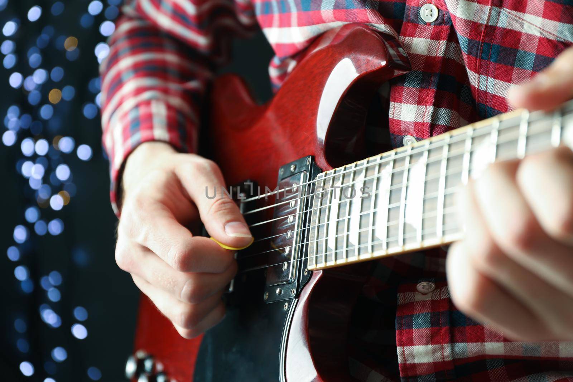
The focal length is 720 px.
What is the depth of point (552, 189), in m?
0.305
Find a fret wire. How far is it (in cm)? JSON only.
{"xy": [442, 188], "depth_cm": 35.4}
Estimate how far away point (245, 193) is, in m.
0.519
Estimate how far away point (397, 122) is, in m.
0.452
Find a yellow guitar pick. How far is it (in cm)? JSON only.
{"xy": [232, 247], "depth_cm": 46.7}
